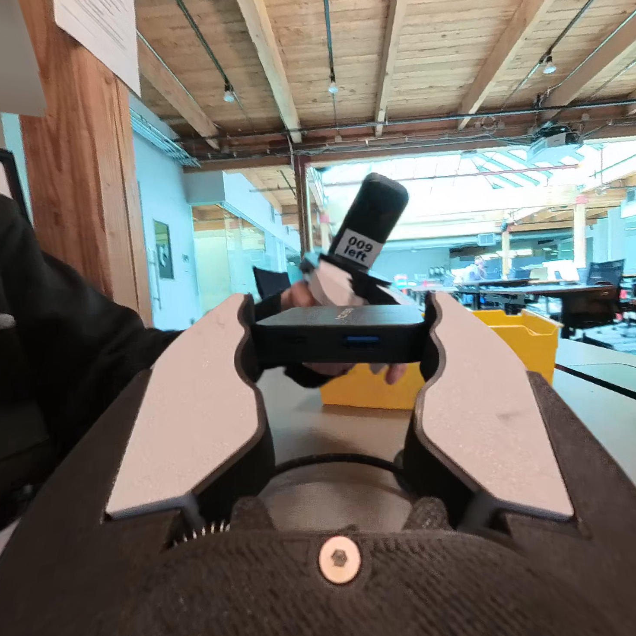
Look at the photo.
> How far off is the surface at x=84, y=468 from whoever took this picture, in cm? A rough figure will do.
7
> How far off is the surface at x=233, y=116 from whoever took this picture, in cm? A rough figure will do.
490
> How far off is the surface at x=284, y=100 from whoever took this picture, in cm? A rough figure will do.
414
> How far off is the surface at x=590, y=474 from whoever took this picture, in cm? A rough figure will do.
6
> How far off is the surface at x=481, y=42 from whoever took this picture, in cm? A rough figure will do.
361
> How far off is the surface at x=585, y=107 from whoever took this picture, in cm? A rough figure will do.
428
